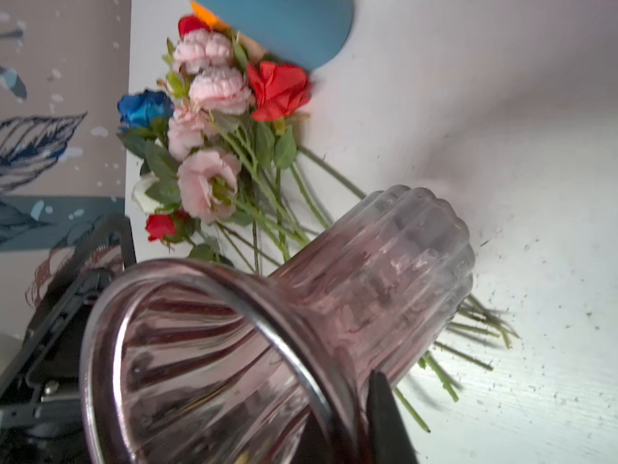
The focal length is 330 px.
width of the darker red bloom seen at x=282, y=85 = 60 mm.
